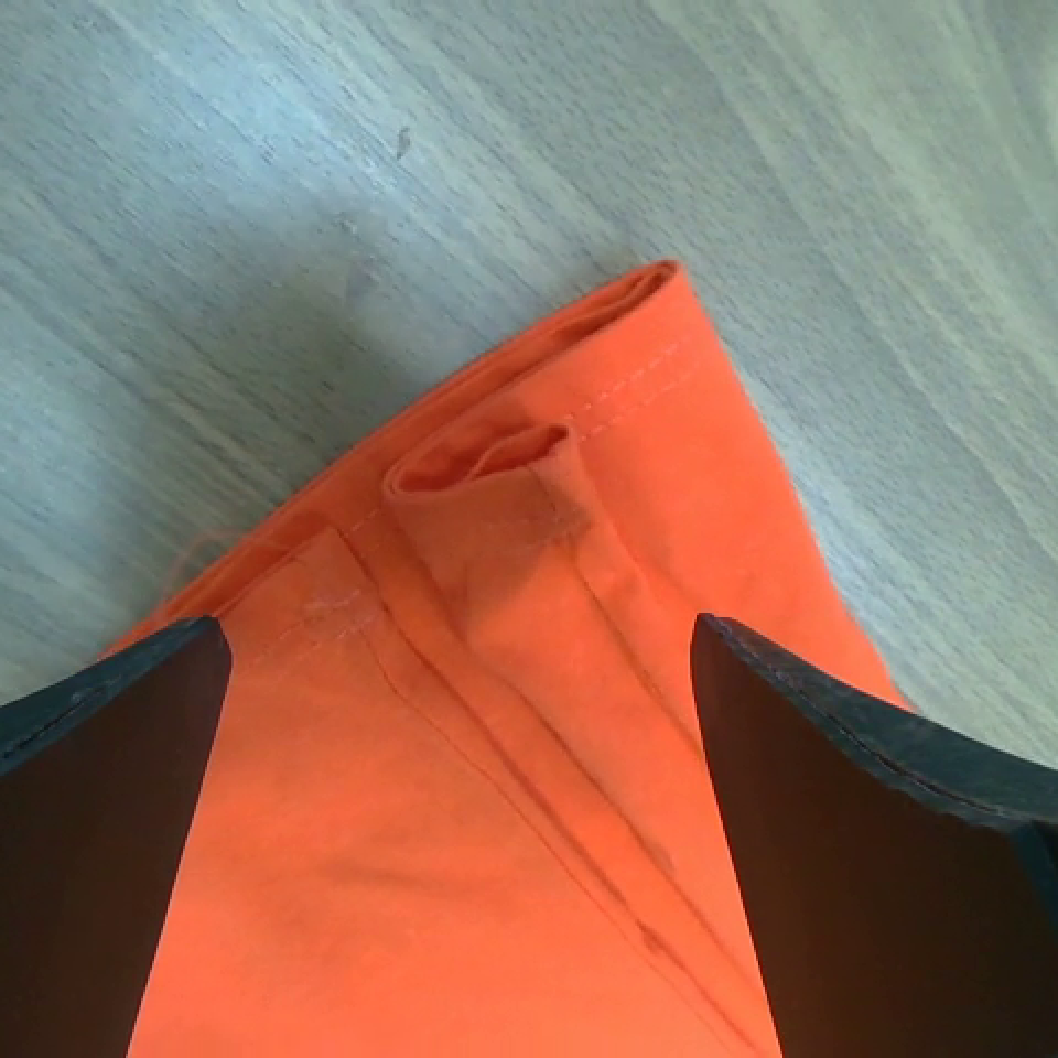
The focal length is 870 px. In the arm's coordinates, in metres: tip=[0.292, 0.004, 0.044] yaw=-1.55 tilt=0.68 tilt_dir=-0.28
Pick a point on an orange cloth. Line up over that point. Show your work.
Orange cloth: pixel (457, 838)
Where the gripper would land: (433, 594)
Error right in the image ≈ 0.004 m
Error up in the image ≈ -0.060 m
Image right, in the arm's axes = (cos(yaw), sin(yaw)) = (cos(-1.55), sin(-1.55)) = (0.021, -1.000)
Image up, in the arm's axes = (-sin(yaw), cos(yaw)) = (1.000, 0.021)
Move = error right * image right + error up * image up = 0.004 * (0.021, -1.000) + (-0.060) * (1.000, 0.021) = (-0.060, -0.005) m
New position = tip + move = (0.292, 0.004) + (-0.060, -0.005) = (0.232, -0.001) m
Distance to move = sqrt((-0.060)^2 + (-0.005)^2) = 0.060 m
Lined up to begin with (within 0.02 m)? 0.060 >= 0.02, so no
